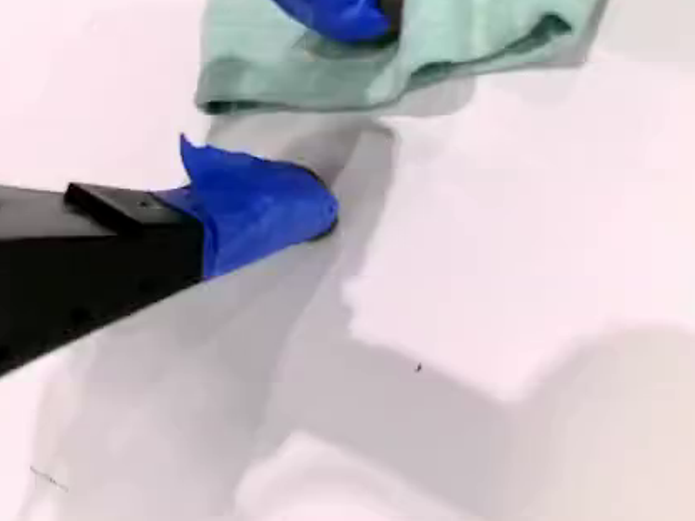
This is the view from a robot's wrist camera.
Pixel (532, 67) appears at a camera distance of 12.5 cm.
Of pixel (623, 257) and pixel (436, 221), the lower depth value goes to pixel (623, 257).
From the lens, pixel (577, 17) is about 11.4 cm away.
